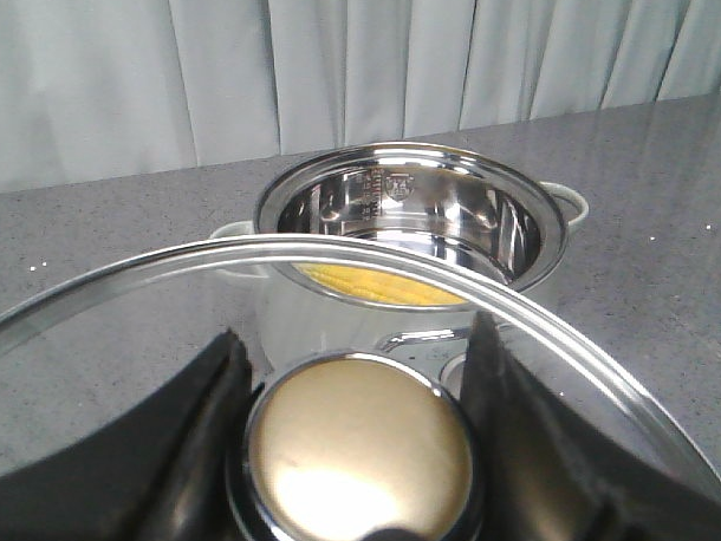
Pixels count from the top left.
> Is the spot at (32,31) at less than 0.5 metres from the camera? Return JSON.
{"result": false}
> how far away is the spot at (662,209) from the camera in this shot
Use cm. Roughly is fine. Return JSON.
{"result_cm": 70}
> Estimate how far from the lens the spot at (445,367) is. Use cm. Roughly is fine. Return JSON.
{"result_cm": 35}
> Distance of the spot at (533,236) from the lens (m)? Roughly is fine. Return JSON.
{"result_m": 0.44}
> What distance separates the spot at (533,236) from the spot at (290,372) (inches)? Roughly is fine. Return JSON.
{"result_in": 15}
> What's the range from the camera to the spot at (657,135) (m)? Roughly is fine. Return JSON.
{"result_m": 0.88}
